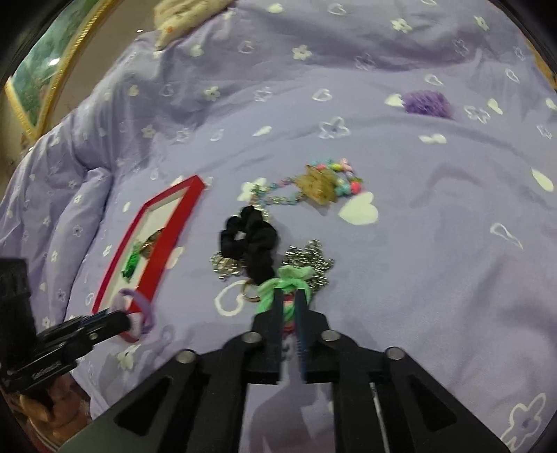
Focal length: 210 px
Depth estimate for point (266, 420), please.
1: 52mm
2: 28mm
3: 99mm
3: 99mm
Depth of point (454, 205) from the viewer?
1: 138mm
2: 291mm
1: 138mm
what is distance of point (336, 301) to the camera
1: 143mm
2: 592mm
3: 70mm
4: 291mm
1: 143mm
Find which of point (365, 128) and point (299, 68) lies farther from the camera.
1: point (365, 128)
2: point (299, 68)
2: point (299, 68)
